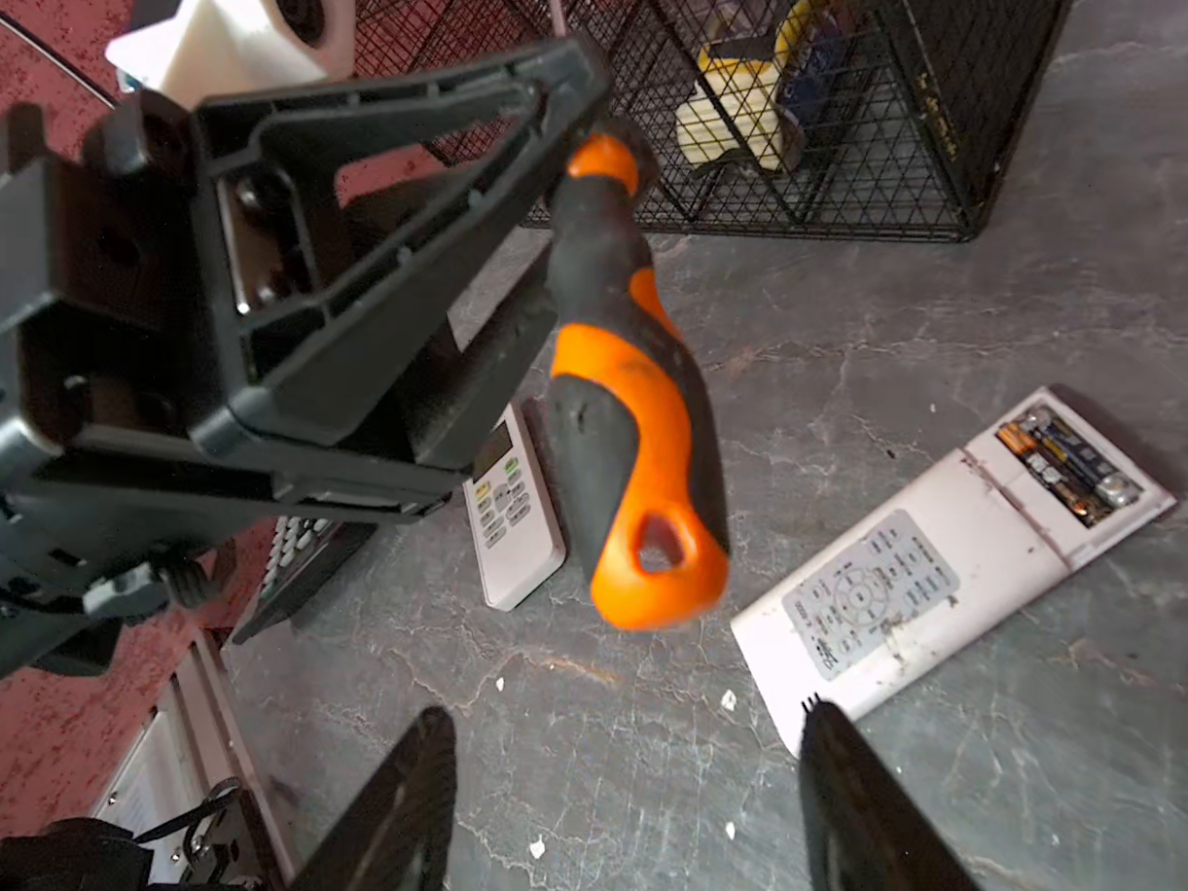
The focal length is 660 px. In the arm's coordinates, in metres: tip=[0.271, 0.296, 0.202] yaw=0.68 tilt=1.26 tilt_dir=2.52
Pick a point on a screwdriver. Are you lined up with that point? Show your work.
Screwdriver: at (630, 399)
Spot straight below the gripper: (982, 853)
Gap right in the picture ≈ 0.022 m (as if seen from straight overhead; perspective puts the point's pixel left of the landing spot)
Gap up in the picture ≈ 0.035 m
Picture right, in the arm's axes = (cos(yaw), sin(yaw)) = (cos(0.68), sin(0.68)) = (0.778, 0.629)
Picture up, in the arm's axes = (-sin(yaw), cos(yaw)) = (-0.629, 0.778)
Move = gap right * picture right + gap up * picture up = 0.022 * (0.778, 0.629) + 0.035 * (-0.629, 0.778) = (-0.005, 0.041) m
Target = tip + move = (0.271, 0.296) + (-0.005, 0.041) = (0.266, 0.337) m
Distance to move = sqrt((-0.005)^2 + 0.041^2) = 0.041 m
Lined up (within 0.02 m)? 0.041 >= 0.02, so no
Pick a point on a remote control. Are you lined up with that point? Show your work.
Remote control: at (907, 591)
Spot straight below the gripper: (982, 853)
Gap right in the picture ≈ 0.004 m
Gap up in the picture ≈ 0.074 m
Picture right, in the arm's axes = (cos(yaw), sin(yaw)) = (cos(0.68), sin(0.68)) = (0.778, 0.629)
Picture up, in the arm's axes = (-sin(yaw), cos(yaw)) = (-0.629, 0.778)
Move = gap right * picture right + gap up * picture up = 0.004 * (0.778, 0.629) + 0.074 * (-0.629, 0.778) = (-0.043, 0.060) m
Target = tip + move = (0.271, 0.296) + (-0.043, 0.060) = (0.228, 0.356) m
Distance to move = sqrt((-0.043)^2 + 0.060^2) = 0.074 m
Lined up (within 0.02 m)? 0.074 >= 0.02, so no
